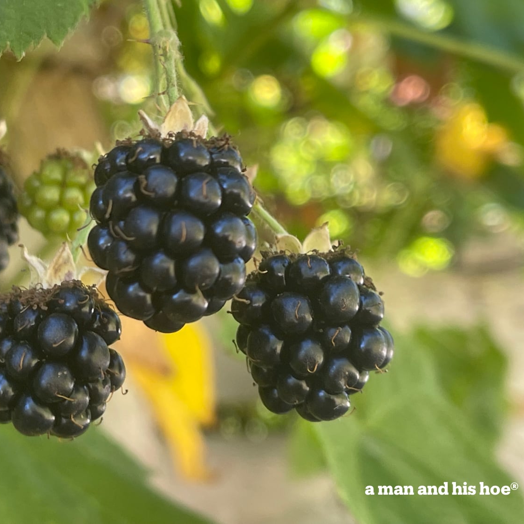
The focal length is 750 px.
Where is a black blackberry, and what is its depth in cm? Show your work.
Pixel: (171, 227)
Endpoints: (168, 331), (175, 135)
Size in the image = √((175 − 168)² + (331 − 135)²) = 196 px
Real size ≈ 2.3 cm
Depth = focal length × real size / size in the image = 750 × 2.3 / 196 = 8.8 cm
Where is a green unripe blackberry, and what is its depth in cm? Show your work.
Pixel: (57, 195)
Endpoints: (43, 233), (73, 155)
Size in the image = √((73 − 43)² + (233 − 155)²) = 84 px
Real size ≈ 1.4 cm
Depth = focal length × real size / size in the image = 750 × 1.4 / 84 = 12.5 cm
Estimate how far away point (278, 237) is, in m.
0.105
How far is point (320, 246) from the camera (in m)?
0.108
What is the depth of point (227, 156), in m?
0.093
